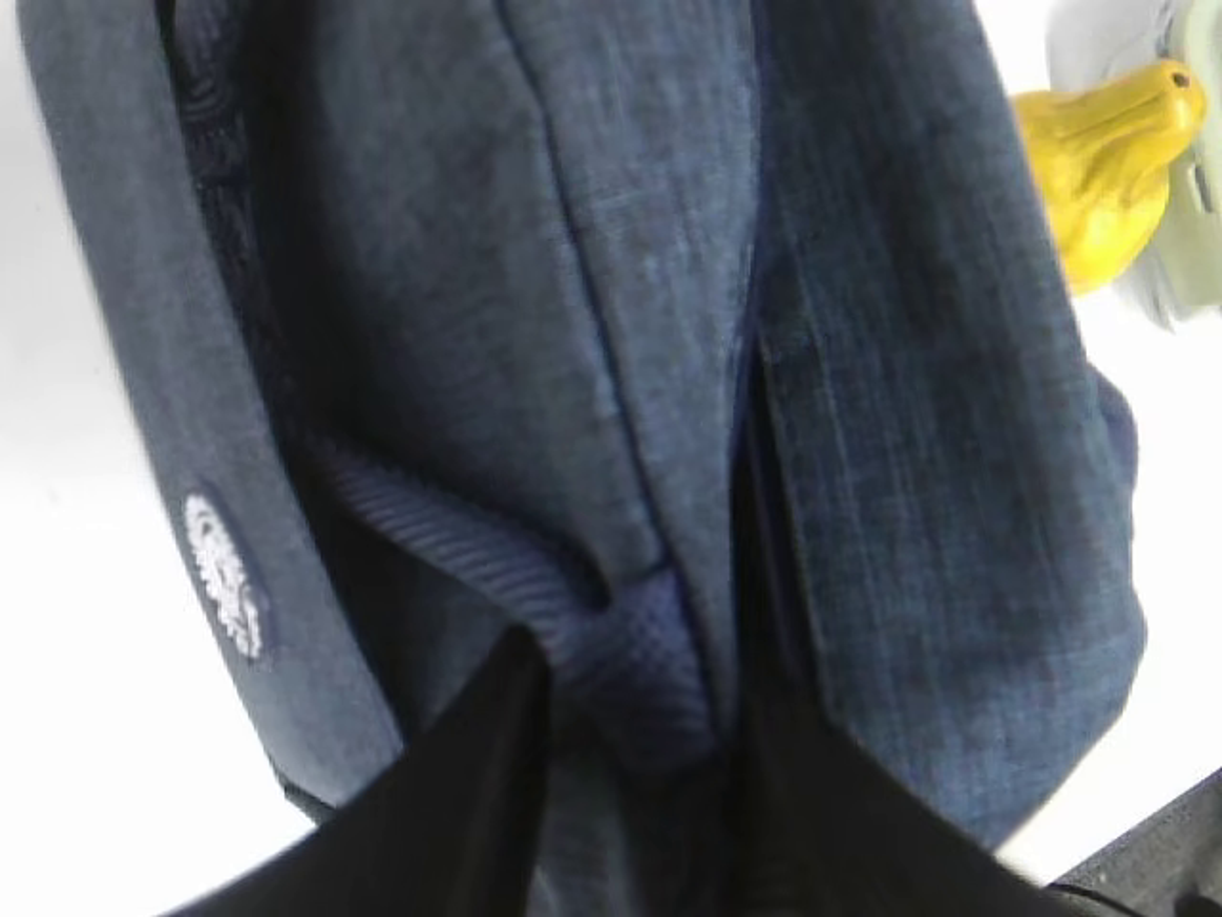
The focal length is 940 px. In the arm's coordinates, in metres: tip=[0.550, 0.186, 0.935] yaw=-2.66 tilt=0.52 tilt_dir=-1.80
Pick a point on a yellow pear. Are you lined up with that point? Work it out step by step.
Yellow pear: pixel (1104, 144)
Going straight down, the gripper lands at: (427, 556)
Gap right in the picture ≈ 0.197 m
Gap up in the picture ≈ 0.127 m
Picture right, in the arm's axes = (cos(yaw), sin(yaw)) = (cos(-2.66), sin(-2.66)) = (-0.886, -0.463)
Picture up, in the arm's axes = (-sin(yaw), cos(yaw)) = (0.463, -0.886)
Move = gap right * picture right + gap up * picture up = 0.197 * (-0.886, -0.463) + 0.127 * (0.463, -0.886) = (-0.116, -0.204) m
Goal = tip + move = (0.550, 0.186) + (-0.116, -0.204) = (0.434, -0.018) m
Length of the move = sqrt((-0.116)^2 + (-0.204)^2) = 0.235 m
Lined up (within 0.02 m)? 0.235 >= 0.02, so no
